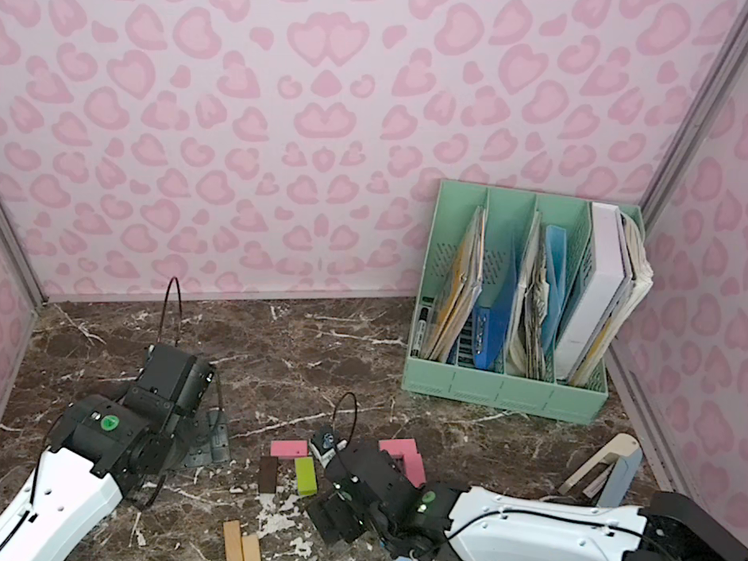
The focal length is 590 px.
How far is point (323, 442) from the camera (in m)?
0.769
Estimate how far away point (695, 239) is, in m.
1.009
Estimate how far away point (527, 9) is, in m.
0.867
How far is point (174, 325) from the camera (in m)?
1.201
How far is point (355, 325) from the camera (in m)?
1.188
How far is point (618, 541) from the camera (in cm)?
48.0
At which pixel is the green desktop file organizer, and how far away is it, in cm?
(521, 299), 93.2 cm
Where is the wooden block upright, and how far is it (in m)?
(232, 531), 0.906 m
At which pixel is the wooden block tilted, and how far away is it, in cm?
(251, 547), 89.4 cm
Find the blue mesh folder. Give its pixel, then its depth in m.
(490, 327), 1.172 m
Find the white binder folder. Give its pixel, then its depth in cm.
(612, 289), 90.6 cm
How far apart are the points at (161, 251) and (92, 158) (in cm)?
22.7
